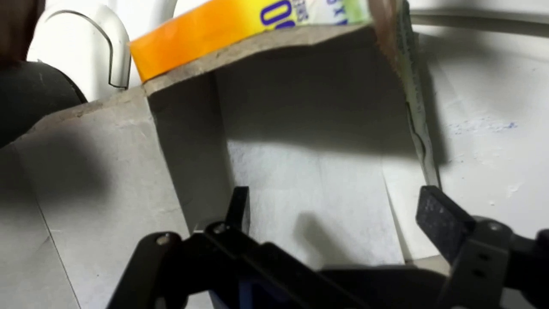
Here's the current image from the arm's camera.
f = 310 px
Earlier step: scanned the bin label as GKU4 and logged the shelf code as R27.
How far does the camera sit from the point located at <308, 180>?
Answer: ~20.8 centimeters
Give the depth of the spot at <418, 135> relative to the camera.
Answer: ~19.1 centimeters
How far back from the lens is the spot at <491, 81>?
Answer: ~20.1 centimeters
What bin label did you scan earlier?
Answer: GKU4
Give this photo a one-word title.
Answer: Box
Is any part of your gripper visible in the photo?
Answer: Yes, at the bottom edge.
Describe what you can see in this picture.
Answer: My black gripper fingers are over an open, greyish cardboard box, with an orange and yellow printed package at the top and white surfaces around it.
